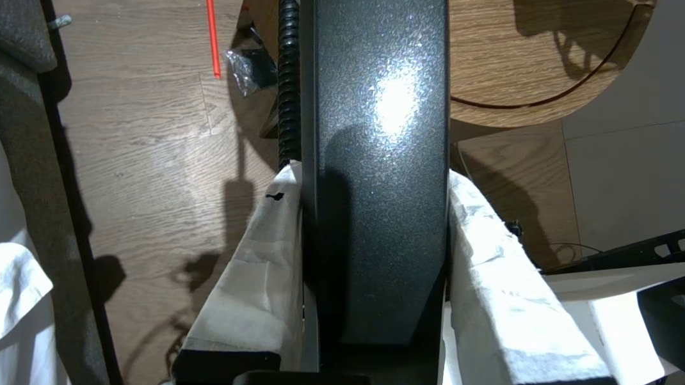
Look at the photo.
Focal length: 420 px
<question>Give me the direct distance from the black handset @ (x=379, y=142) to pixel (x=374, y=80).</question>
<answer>1.3 centimeters</answer>
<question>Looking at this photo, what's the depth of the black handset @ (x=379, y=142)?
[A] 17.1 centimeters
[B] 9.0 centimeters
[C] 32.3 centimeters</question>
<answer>B</answer>
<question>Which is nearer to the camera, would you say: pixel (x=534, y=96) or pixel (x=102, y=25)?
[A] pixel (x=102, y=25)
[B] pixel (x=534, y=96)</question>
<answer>B</answer>
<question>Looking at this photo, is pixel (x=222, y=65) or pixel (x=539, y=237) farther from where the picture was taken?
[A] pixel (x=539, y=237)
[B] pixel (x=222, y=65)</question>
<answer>A</answer>
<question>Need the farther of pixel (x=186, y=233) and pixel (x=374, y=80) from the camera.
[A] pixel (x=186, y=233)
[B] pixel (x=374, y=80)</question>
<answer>A</answer>
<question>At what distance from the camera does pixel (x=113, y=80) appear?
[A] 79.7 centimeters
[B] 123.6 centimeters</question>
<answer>A</answer>
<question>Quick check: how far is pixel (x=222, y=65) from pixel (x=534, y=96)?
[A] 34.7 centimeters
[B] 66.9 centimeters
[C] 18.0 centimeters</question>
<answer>B</answer>
